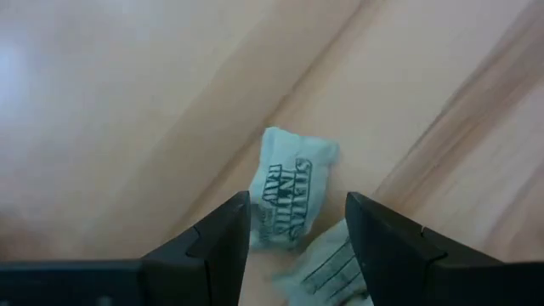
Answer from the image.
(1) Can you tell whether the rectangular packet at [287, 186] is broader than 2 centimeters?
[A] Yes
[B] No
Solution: [A] Yes
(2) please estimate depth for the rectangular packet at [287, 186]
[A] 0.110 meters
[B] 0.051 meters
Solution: [A] 0.110 meters
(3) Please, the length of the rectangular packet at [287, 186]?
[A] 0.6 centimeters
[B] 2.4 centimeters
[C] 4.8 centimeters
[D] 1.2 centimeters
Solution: [C] 4.8 centimeters
